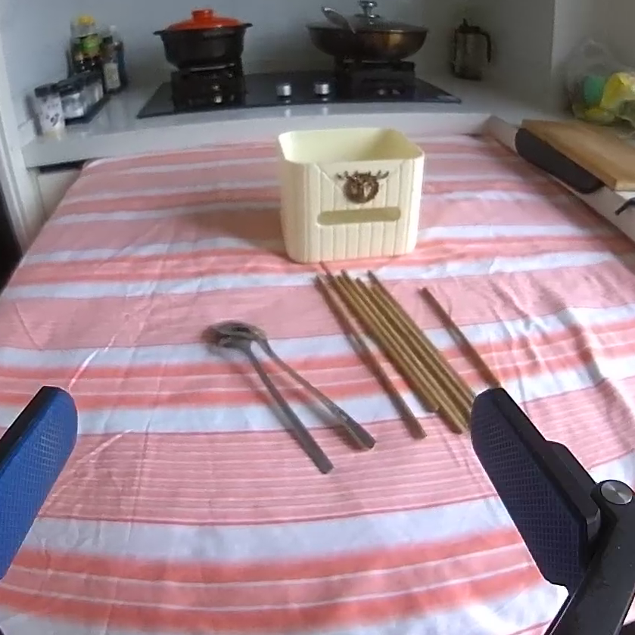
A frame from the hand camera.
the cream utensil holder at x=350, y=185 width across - 16 cm
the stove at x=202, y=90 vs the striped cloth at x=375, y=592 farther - The stove
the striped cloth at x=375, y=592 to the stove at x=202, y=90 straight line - 108 cm
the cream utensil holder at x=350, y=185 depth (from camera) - 50 cm
